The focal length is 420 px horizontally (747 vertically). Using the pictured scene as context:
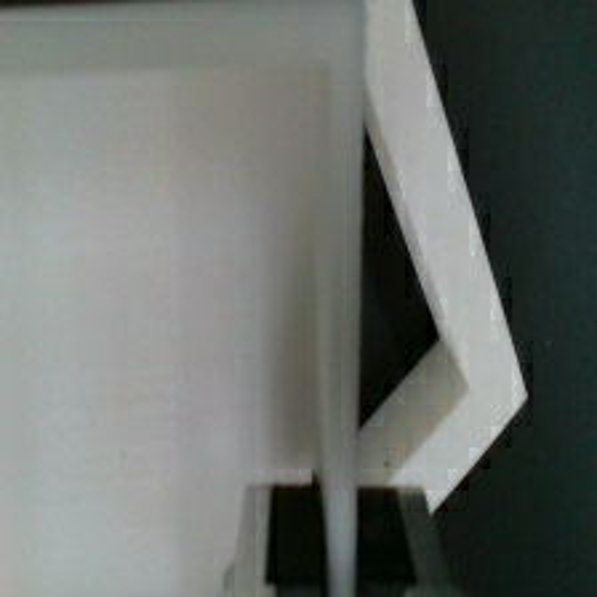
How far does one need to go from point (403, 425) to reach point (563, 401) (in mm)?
92

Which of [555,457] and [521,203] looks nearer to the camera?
[521,203]

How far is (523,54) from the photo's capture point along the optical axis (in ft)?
0.588

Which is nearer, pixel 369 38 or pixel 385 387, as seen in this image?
pixel 369 38

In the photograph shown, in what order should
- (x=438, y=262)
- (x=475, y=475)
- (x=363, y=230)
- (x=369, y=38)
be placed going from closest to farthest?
(x=369, y=38) < (x=438, y=262) < (x=363, y=230) < (x=475, y=475)

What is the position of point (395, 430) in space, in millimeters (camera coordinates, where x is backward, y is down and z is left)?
(-192, 35, -42)

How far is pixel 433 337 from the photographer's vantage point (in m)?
0.201

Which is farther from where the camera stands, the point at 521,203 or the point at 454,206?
the point at 521,203

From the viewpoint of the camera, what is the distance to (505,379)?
0.581 feet

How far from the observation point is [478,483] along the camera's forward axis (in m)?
0.220

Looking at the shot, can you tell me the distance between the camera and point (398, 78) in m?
0.145

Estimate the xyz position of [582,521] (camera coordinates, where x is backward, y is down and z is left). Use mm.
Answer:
(-234, 71, -155)

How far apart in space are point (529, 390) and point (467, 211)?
88 millimetres

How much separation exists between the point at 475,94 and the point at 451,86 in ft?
0.037

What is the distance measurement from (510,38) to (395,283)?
0.074 meters

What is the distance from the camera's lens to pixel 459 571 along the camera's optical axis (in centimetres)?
23.0

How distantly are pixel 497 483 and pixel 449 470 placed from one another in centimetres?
5.7

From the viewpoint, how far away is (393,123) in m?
0.149

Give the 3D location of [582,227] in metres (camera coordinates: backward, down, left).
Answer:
(-0.199, -0.017, -0.131)

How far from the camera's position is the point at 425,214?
0.157 m

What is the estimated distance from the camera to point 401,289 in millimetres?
194

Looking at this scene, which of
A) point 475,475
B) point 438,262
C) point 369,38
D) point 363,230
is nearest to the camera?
point 369,38

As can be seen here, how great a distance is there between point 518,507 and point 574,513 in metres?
0.035
